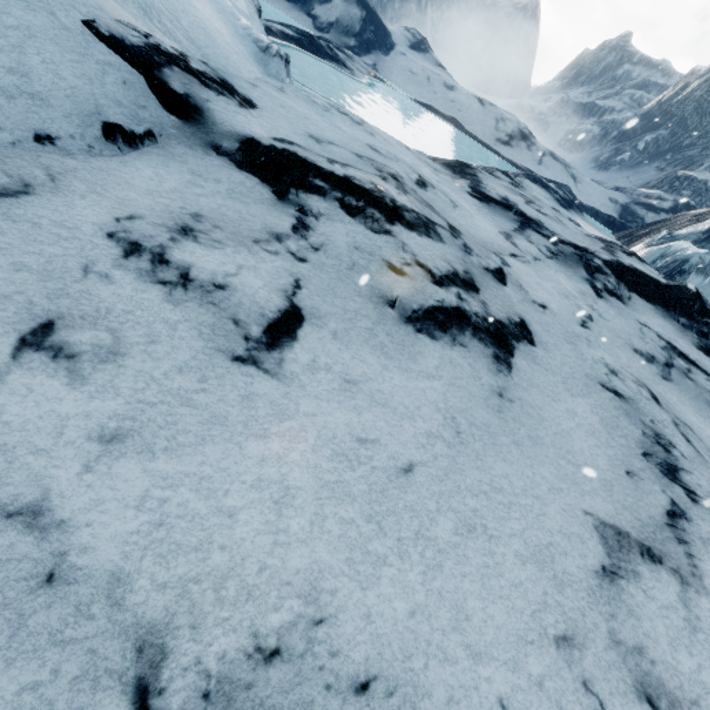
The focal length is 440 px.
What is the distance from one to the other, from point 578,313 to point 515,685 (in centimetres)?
740

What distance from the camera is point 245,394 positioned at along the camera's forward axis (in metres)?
2.90

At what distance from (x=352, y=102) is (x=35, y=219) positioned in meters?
19.2

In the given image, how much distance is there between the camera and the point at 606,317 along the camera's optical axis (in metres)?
9.23

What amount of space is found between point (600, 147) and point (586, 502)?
70517 millimetres

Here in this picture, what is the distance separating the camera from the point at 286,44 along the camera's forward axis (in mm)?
20581

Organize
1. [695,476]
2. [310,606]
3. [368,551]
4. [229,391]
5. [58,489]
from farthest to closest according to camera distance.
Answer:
[695,476], [229,391], [368,551], [310,606], [58,489]

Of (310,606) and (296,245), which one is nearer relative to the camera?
(310,606)

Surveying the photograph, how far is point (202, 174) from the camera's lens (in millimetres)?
4874

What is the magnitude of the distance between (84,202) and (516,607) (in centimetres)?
429

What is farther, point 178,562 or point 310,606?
point 310,606

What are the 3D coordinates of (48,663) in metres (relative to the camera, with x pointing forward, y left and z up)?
(1.61, 1.11, -1.12)

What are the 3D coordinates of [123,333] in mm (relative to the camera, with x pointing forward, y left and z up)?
(2748, 1454, 136)

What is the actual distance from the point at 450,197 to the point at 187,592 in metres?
10.6

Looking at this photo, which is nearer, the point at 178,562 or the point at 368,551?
the point at 178,562

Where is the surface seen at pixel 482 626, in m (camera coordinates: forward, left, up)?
(2.58, -0.74, -1.57)

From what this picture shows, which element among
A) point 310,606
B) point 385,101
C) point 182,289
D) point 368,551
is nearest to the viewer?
point 310,606

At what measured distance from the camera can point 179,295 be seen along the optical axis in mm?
3188

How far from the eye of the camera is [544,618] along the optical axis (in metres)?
2.82

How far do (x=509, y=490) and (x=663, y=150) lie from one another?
68443 mm

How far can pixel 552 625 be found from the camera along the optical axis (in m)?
2.81

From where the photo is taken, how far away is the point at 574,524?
3.71m

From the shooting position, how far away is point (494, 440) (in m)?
4.07
